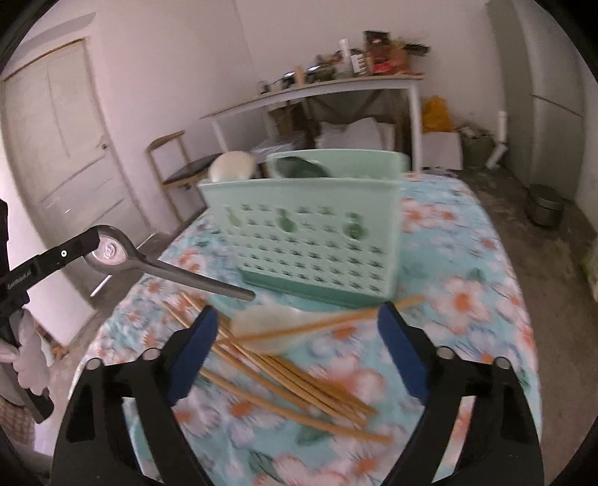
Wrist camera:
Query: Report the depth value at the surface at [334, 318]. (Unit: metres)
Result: 0.216 m.
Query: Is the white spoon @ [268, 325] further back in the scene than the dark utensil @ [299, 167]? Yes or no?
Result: Yes.
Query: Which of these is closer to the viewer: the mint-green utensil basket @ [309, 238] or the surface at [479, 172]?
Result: The mint-green utensil basket @ [309, 238].
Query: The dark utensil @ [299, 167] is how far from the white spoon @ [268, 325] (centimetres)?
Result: 15.5 cm.
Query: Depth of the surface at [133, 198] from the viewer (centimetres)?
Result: 147.6 cm.
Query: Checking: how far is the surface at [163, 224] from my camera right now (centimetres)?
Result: 159.1 cm.
